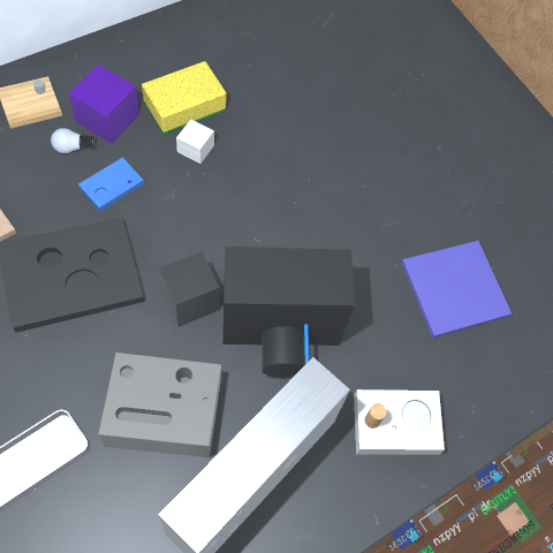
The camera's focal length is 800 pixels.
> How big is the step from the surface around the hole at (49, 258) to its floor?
About 0.011 meters.
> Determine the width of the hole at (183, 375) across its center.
About 0.018 meters.
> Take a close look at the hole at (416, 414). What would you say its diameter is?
About 0.034 meters.
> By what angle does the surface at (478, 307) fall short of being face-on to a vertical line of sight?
About 0 deg.
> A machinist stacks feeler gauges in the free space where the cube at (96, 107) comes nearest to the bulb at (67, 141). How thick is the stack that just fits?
About 0.012 meters.
